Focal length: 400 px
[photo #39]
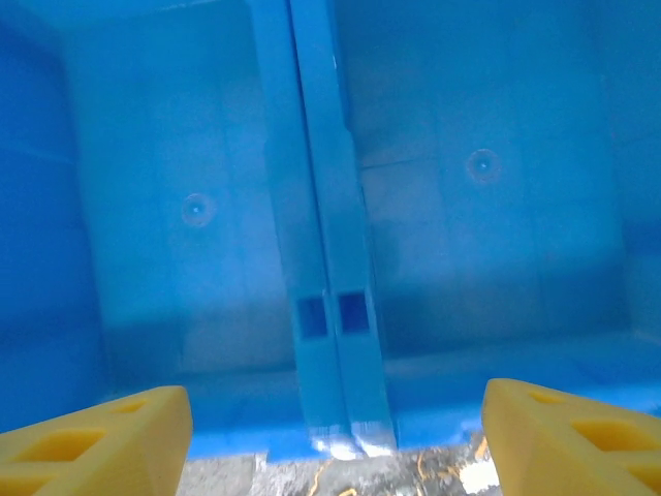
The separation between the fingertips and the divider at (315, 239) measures 4.0 centimeters.
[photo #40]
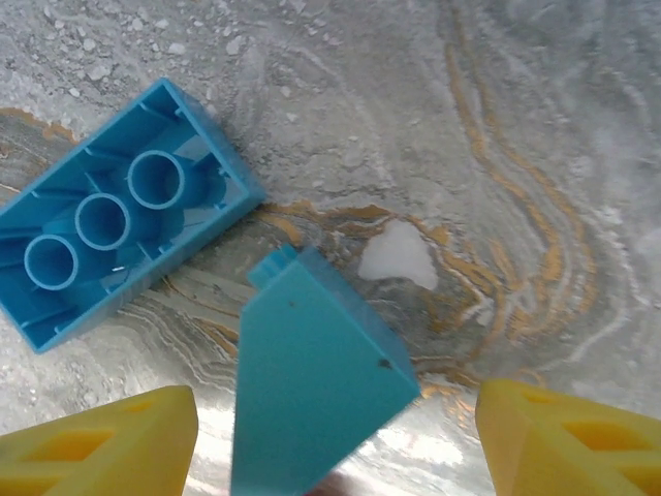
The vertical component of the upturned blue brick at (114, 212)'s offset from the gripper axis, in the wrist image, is 3.9 centimeters up.
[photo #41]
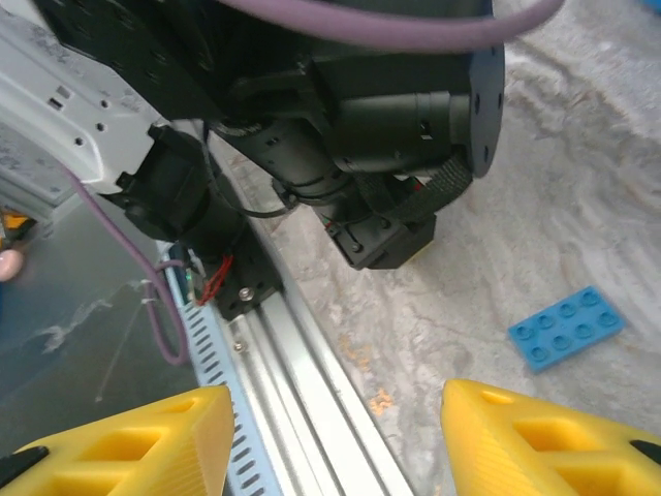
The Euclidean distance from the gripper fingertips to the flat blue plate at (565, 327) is 23.1 centimeters.
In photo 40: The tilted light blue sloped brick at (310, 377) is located 1.5 centimeters from the end effector's fingertips.
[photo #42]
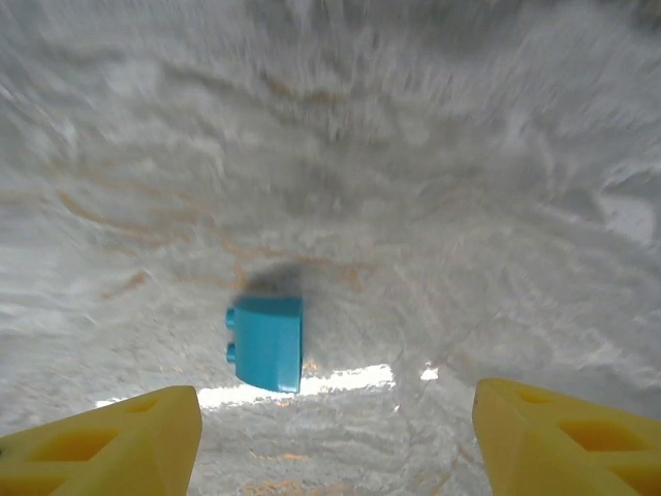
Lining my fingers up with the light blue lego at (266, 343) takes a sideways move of 2.7 centimeters left.
